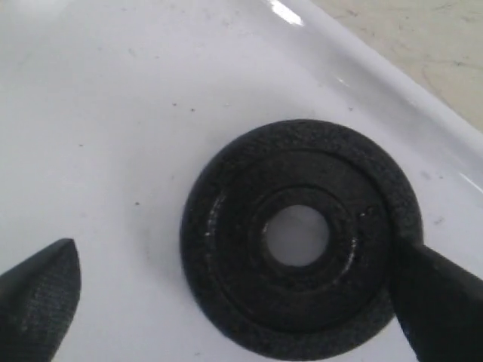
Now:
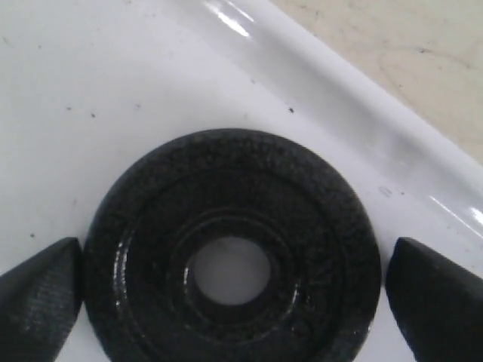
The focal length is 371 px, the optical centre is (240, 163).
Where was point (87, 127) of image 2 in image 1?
[188, 118]
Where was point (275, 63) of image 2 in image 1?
[339, 71]
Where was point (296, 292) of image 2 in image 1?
[352, 252]
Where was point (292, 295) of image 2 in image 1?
[349, 254]
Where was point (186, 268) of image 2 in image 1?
[264, 229]
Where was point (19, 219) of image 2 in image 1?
[131, 190]
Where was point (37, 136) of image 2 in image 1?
[150, 124]
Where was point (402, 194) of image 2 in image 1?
[443, 179]
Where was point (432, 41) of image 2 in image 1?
[466, 57]
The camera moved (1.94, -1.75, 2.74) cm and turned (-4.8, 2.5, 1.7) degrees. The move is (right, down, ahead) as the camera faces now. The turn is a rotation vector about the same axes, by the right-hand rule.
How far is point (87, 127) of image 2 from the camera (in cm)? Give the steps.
Same point in image 1: (188, 118)
Lens distortion: small
With the camera's turn undone = (188, 118) rotated by (4.8, -2.5, -1.7) degrees = (169, 87)
Parallax in x = 169 - 87 = 82 px
Pixels from centre = 169 - 240 = -71 px
Depth = (focal length * move right - pixels from centre * move ahead) / parallax = (371 * 1.94 - (-71) * 2.74) / 82 = (719.74 - (-194.54)) / 82 = 914.28 / 82 = 11.1 cm
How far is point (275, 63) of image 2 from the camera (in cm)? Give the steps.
Same point in image 1: (339, 71)
Lens distortion: small
With the camera's turn undone = (339, 71) rotated by (4.8, -2.5, -1.7) degrees = (321, 36)
Parallax in x = 321 - 275 = 46 px
Pixels from centre = 321 - 240 = 81 px
Depth = (focal length * move right - pixels from centre * move ahead) / parallax = (371 * 1.94 - 81 * 2.74) / 46 = (719.74 - 221.94) / 46 = 497.8 / 46 = 10.8 cm
